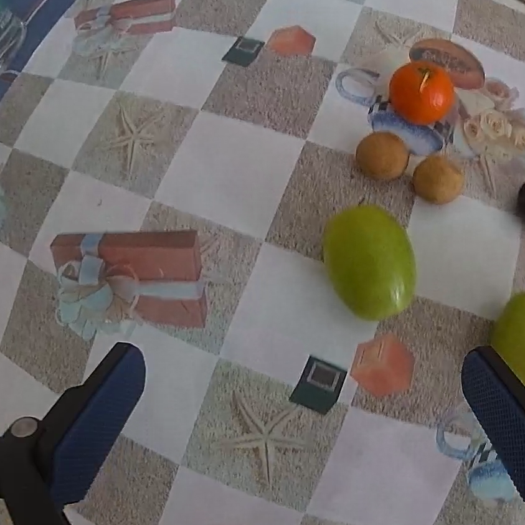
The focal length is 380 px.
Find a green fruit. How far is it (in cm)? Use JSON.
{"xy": [367, 248], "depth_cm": 15.3}
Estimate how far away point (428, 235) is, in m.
0.190
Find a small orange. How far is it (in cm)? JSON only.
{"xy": [423, 97], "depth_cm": 18.3}
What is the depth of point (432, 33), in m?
0.228
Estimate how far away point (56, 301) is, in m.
0.181
